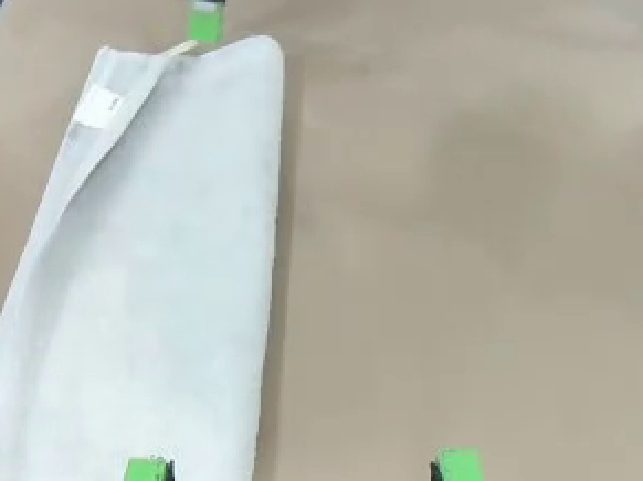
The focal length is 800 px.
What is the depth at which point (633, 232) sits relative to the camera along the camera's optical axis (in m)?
0.501

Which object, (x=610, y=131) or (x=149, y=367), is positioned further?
(x=610, y=131)

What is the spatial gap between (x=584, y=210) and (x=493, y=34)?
18.1 centimetres

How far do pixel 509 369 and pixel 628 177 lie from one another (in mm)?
177

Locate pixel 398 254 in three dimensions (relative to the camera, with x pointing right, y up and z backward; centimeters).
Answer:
(4.8, -0.9, -49.6)

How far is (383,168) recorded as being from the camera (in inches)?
21.13

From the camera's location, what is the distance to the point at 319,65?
0.596m

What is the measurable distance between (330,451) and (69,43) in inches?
16.03

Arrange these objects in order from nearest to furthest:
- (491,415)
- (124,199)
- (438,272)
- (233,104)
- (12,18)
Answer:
(491,415), (438,272), (124,199), (233,104), (12,18)

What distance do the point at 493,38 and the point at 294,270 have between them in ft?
0.862

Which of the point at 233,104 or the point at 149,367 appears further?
the point at 233,104

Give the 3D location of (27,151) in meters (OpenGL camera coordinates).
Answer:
(-0.215, 0.067, -0.560)

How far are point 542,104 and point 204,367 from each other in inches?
12.20

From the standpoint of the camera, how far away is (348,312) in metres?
0.474

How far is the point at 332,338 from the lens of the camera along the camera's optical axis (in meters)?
0.463

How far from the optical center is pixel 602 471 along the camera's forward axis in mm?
410

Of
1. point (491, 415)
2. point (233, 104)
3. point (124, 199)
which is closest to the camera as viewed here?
point (491, 415)

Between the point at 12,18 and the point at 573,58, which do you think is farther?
the point at 12,18

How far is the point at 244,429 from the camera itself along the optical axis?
43.2 centimetres

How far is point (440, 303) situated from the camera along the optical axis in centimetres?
47.6

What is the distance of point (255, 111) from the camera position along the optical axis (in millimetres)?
569

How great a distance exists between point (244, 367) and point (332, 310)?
6.4 centimetres

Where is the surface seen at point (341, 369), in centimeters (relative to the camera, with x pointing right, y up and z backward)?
(1.1, -7.3, -45.2)
